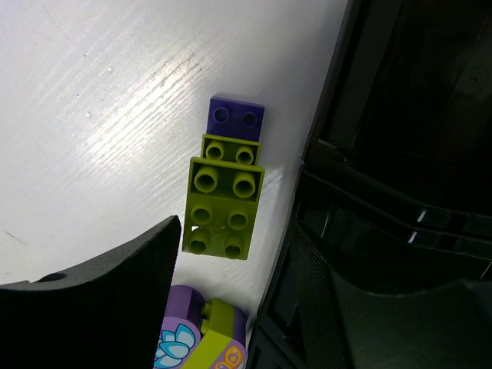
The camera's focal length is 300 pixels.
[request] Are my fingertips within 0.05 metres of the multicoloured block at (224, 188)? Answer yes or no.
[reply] Yes.
